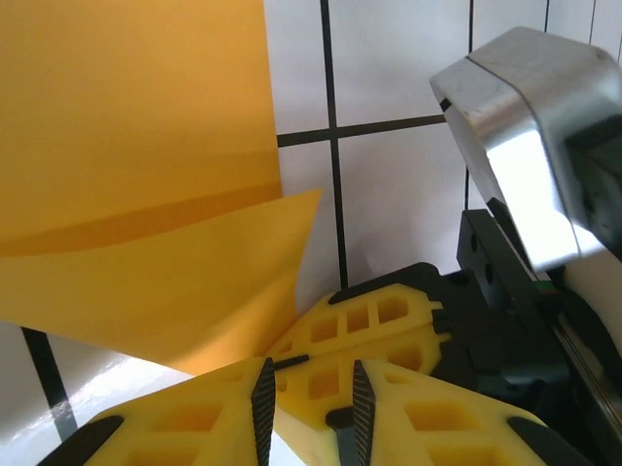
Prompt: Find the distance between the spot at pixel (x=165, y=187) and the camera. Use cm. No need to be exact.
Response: 10 centimeters

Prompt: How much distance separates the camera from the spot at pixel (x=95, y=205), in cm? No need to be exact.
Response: 9 centimeters

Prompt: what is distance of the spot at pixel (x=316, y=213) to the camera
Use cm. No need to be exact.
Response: 14 centimeters

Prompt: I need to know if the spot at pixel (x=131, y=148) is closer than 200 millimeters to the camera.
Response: yes

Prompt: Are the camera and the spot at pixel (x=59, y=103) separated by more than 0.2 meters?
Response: no

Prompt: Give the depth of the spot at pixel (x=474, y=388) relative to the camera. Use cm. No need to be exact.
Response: 9 centimeters

